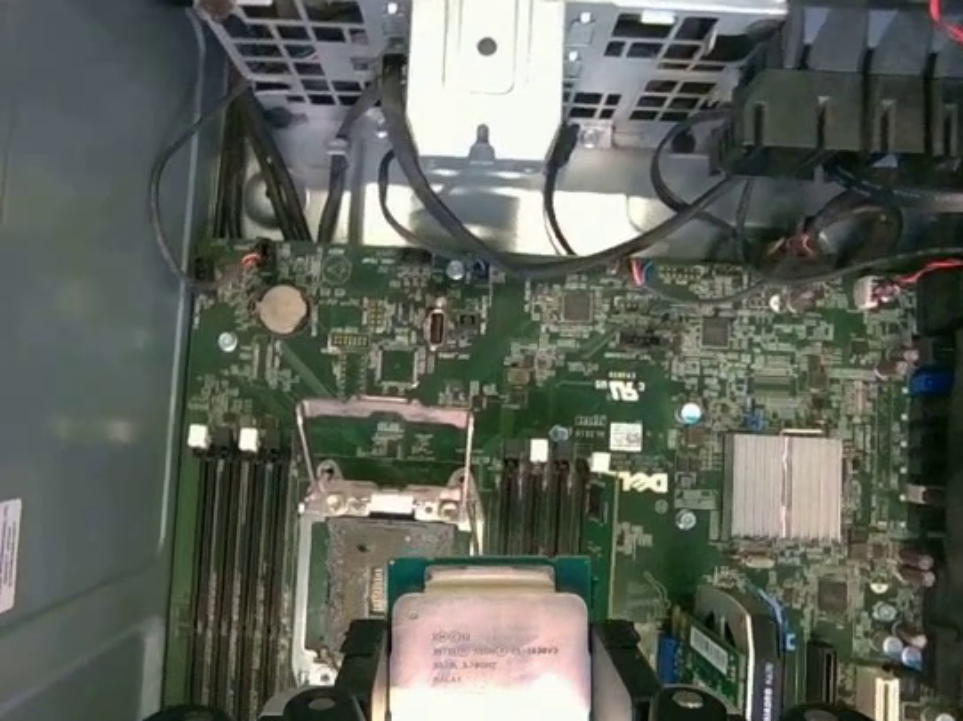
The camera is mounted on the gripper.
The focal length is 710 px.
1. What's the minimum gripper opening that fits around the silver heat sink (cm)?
5
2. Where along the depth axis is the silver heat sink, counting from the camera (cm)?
28
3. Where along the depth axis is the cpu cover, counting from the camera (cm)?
29
